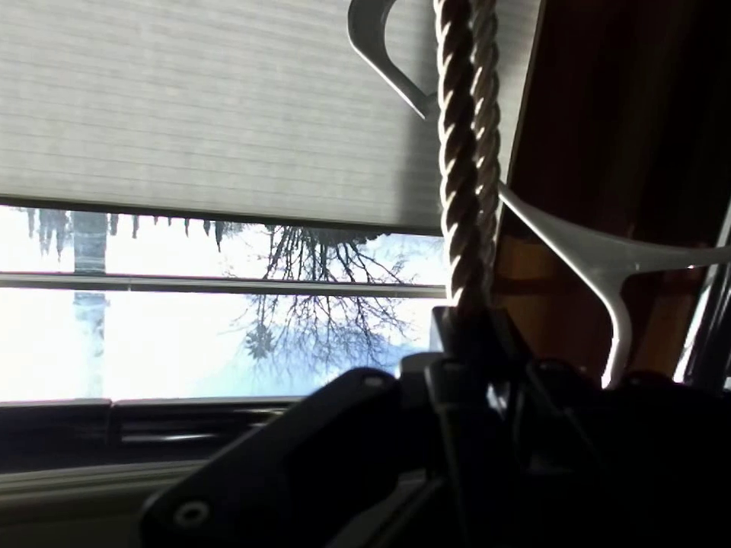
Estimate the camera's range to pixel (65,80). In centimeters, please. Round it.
78 centimeters.
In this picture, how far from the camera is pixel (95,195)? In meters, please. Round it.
0.84 meters.
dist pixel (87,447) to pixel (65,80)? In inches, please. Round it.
29 inches.
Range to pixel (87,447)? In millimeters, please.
214 millimeters.
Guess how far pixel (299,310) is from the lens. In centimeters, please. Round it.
109 centimeters.
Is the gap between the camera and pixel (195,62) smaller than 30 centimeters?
No.
